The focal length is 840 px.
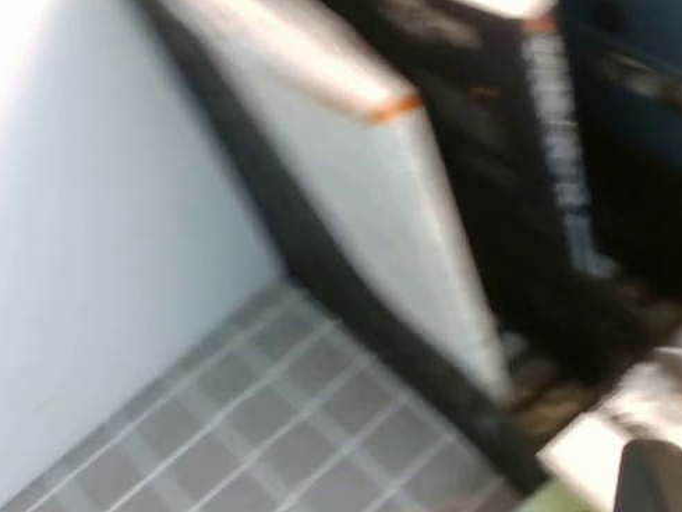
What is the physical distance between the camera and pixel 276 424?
591mm

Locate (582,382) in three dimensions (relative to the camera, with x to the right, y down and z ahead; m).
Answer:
(0.156, 0.082, 0.540)

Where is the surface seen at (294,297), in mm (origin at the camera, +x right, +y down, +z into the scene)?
(-37, 33, 668)

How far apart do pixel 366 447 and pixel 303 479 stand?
4.7 centimetres

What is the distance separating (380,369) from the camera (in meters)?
0.601

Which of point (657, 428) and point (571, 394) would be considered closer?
point (657, 428)

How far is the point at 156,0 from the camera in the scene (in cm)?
43.9

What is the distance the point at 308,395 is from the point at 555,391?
0.567 ft

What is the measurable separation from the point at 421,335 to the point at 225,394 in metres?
0.210

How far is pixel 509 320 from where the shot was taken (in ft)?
1.823

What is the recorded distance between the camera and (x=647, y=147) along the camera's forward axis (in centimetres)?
47.8

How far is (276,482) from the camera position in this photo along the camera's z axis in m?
0.558

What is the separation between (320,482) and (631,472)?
0.469 m

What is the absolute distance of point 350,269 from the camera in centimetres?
49.2

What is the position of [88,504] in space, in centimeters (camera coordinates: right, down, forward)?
(-17.4, 17.2, 58.2)

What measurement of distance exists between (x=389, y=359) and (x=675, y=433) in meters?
0.227

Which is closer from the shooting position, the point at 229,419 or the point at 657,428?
the point at 657,428

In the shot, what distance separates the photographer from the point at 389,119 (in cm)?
30.0

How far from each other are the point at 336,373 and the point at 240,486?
0.105 metres

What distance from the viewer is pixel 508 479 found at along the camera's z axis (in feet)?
1.698
